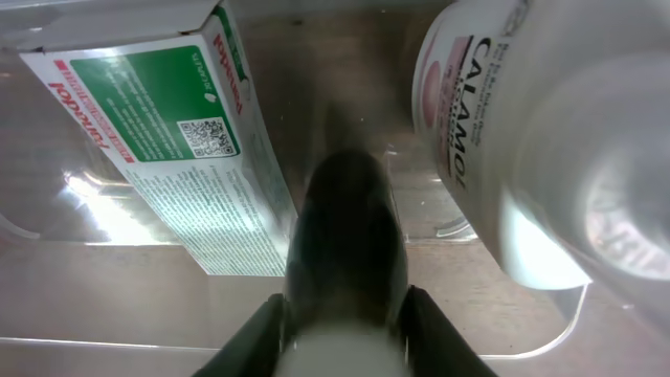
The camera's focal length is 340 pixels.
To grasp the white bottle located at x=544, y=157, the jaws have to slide right.
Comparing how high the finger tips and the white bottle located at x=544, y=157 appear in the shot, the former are lower.
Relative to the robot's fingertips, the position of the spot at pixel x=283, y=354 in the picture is lower.
